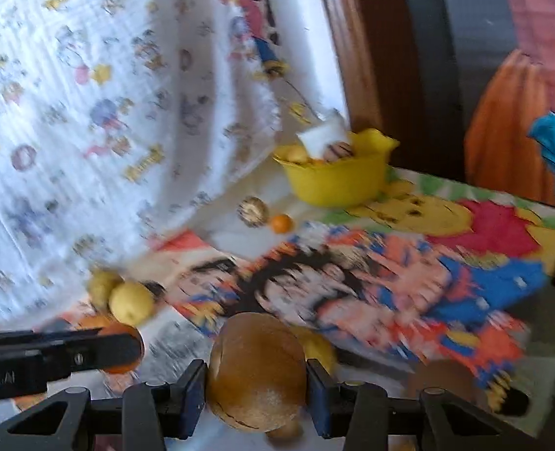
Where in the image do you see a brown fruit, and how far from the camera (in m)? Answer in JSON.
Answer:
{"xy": [257, 374], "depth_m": 0.111}

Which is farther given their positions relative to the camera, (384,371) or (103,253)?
(103,253)

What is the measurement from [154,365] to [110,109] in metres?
0.336

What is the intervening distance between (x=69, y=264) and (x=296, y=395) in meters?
0.440

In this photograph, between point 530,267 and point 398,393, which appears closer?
point 398,393

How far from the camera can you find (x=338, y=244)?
0.507m

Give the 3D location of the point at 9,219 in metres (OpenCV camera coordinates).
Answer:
(-0.341, -0.021, 0.379)

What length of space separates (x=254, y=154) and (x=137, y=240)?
25.1 cm

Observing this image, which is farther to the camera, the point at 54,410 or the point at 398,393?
the point at 398,393

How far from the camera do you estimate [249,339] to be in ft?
0.389

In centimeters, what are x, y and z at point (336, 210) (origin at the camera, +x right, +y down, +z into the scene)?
(10.0, -2.7, 62.0)

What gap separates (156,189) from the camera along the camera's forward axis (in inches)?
20.26

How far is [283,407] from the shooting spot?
110 mm

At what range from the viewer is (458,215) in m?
0.525

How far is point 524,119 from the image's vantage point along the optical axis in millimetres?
640

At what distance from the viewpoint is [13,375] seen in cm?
10.7

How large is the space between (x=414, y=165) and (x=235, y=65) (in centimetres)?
47.4

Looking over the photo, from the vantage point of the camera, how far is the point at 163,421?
0.084m
